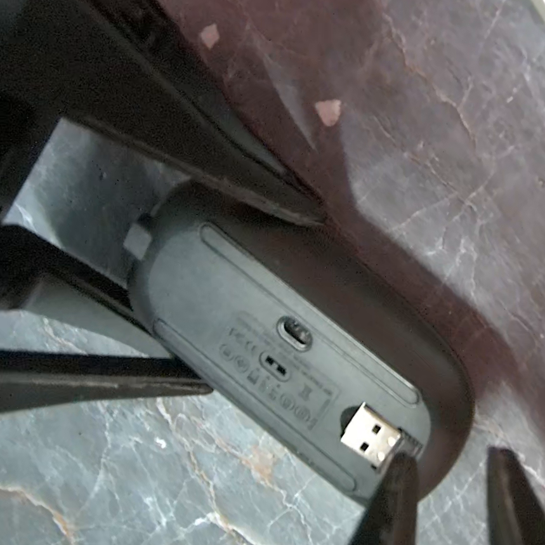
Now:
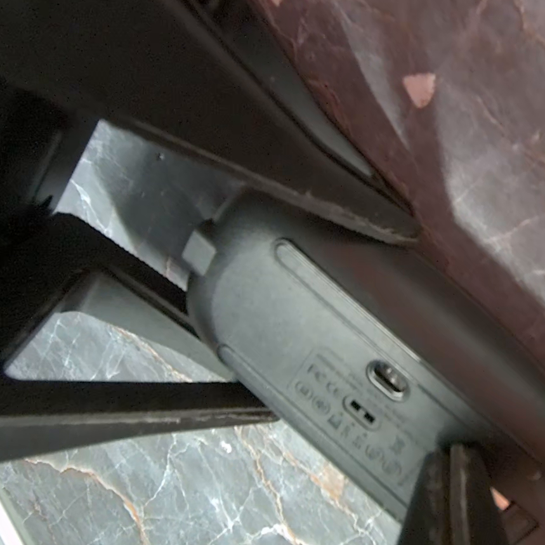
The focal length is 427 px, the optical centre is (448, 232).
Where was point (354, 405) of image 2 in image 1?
[269, 360]
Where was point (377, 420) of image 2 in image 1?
[287, 371]
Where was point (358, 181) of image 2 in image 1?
[271, 174]
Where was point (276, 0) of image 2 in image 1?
[209, 44]
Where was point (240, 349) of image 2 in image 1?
[172, 321]
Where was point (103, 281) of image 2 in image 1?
[47, 280]
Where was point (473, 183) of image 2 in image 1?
[374, 184]
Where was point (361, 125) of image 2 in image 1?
[281, 142]
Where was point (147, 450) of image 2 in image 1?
[80, 457]
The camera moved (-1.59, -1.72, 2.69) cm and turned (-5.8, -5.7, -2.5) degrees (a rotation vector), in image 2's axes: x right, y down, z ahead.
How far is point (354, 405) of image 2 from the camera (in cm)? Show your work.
Same point in image 1: (269, 360)
Lens distortion: small, but non-square pixels can throw off triangulation
Depth by eye ≈ 9.9 cm
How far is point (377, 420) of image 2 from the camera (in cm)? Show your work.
Same point in image 1: (287, 371)
Lens distortion: small, but non-square pixels can throw off triangulation
Depth by eye ≈ 9.9 cm
